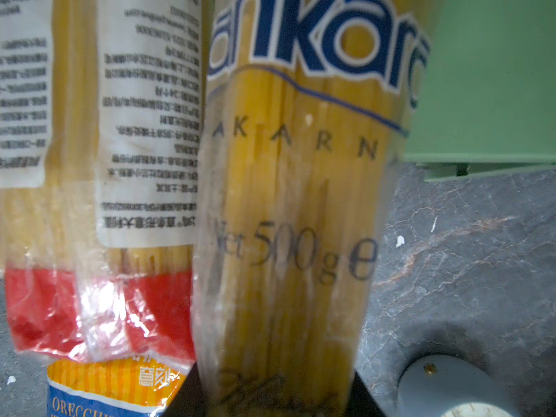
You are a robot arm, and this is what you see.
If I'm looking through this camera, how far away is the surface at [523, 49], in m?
0.093 meters.
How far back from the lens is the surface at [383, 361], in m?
0.074 meters.
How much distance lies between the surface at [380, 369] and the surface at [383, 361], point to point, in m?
0.004 meters.
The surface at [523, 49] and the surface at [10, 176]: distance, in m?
0.199 meters.
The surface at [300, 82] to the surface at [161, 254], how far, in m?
0.071 meters.
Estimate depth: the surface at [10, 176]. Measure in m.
0.083 meters.
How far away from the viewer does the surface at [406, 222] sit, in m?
0.221 meters.
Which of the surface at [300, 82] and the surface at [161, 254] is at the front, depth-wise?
The surface at [300, 82].
